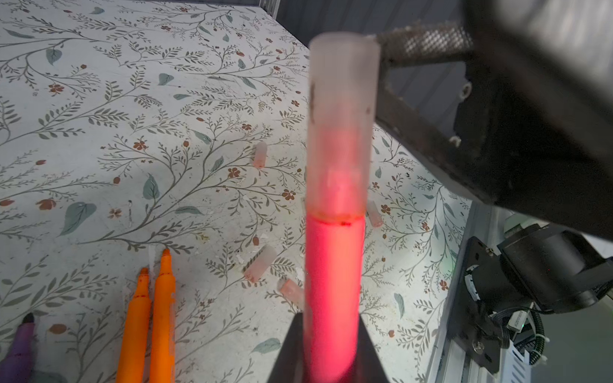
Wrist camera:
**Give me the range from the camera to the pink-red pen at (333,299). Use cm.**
The depth is 6.0 cm.

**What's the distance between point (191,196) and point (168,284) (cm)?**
9.6 cm

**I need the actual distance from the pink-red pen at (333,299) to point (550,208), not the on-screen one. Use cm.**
I'd say 7.9 cm.

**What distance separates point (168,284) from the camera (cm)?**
Around 22.6 cm.

